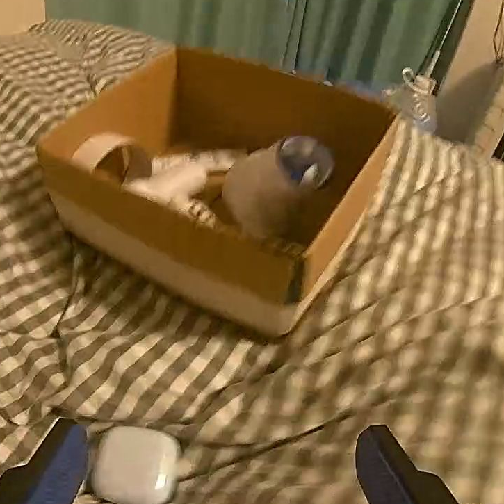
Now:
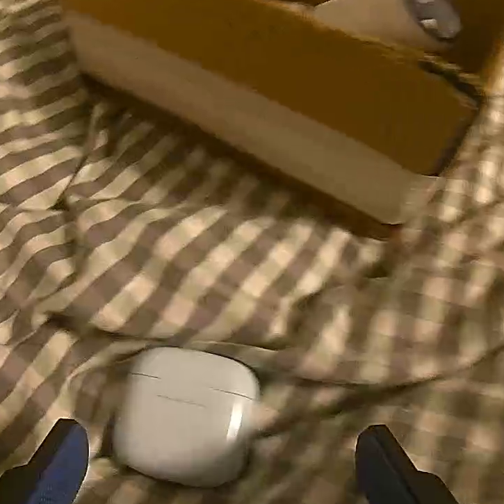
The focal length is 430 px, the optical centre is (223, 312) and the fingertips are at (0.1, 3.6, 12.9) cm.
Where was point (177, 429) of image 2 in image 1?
[129, 475]
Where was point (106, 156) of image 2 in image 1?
[85, 295]
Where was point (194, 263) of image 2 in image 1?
[138, 374]
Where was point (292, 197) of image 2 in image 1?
[211, 321]
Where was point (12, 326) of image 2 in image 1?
[28, 414]
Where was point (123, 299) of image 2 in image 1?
[95, 398]
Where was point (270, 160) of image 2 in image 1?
[192, 297]
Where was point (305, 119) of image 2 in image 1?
[205, 276]
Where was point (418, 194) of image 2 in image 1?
[290, 315]
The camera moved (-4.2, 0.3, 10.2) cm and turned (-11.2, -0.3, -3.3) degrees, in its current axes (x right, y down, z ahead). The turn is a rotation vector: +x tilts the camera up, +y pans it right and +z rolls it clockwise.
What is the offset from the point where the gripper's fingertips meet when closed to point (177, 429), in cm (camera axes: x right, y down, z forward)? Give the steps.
Match in image 1: (129, 475)
Lens distortion: too large to triangulate
Depth ≈ 14.3 cm
Right of the camera = (x - centre x) * depth / focal length = (177 - 223) * 14.3 / 430 = -1.5 cm
Down from the camera = (y - centre y) * depth / focal length = (429 - 312) * 14.3 / 430 = 3.9 cm
From the fingertips = (right, down, depth) - fingertips = (-1.5, 3.9, 14.3) - (0.1, 3.6, 12.9) = (-1.6, 0.3, 1.4) cm
Is that point where the fingertips would close? maybe
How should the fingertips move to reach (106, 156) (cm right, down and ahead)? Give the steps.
Match in image 1: (85, 295)
Lens distortion: too large to triangulate
Depth ≈ 21.7 cm
Right of the camera ≈ -6.4 cm
Down from the camera ≈ -8.5 cm
From the fingertips = (right, down, depth) - fingertips = (-6.4, -8.5, 21.7) - (0.1, 3.6, 12.9) = (-6.5, -12.1, 8.8) cm
Is that point where the fingertips would close? no
